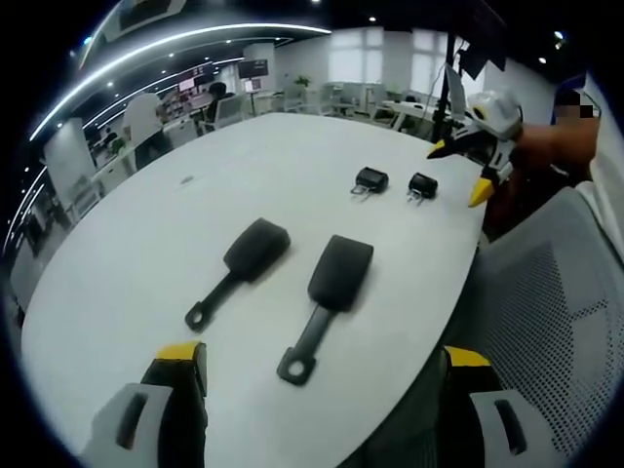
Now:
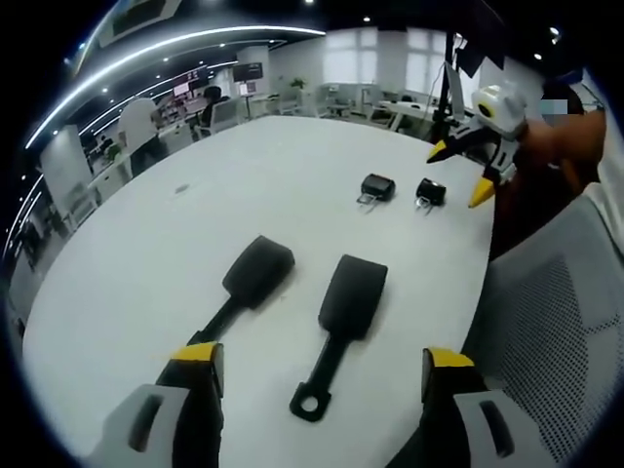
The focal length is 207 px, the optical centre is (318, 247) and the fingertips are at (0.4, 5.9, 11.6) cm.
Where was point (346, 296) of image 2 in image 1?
[333, 272]
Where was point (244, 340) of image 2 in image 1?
[239, 311]
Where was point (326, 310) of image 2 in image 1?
[314, 284]
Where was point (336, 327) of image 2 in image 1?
[323, 299]
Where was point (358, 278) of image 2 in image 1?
[345, 256]
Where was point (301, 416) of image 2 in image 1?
[287, 380]
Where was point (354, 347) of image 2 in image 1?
[340, 318]
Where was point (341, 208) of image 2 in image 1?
[336, 198]
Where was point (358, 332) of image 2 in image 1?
[343, 305]
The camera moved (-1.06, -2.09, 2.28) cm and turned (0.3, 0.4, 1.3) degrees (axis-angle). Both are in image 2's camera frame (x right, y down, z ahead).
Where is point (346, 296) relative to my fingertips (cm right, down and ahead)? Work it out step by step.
Same point in image 1: (333, 272)
Lens distortion: too large to triangulate
Depth ≈ 18.0 cm
Right of the camera ≈ 2.5 cm
Down from the camera ≈ 4.4 cm
From the fingertips = (right, down, depth) − fingertips = (2.5, 4.4, 18.0) − (0.4, 5.9, 11.6) = (2.1, -1.5, 6.4) cm
Between the fingers? no
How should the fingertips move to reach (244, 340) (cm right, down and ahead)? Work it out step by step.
Same point in image 1: (239, 311)
Lens distortion: too large to triangulate
Depth ≈ 17.2 cm
Right of the camera ≈ -7.0 cm
Down from the camera ≈ 8.7 cm
From the fingertips = (right, down, depth) − fingertips = (-7.0, 8.7, 17.2) − (0.4, 5.9, 11.6) = (-7.4, 2.8, 5.6) cm
Between the fingers? no
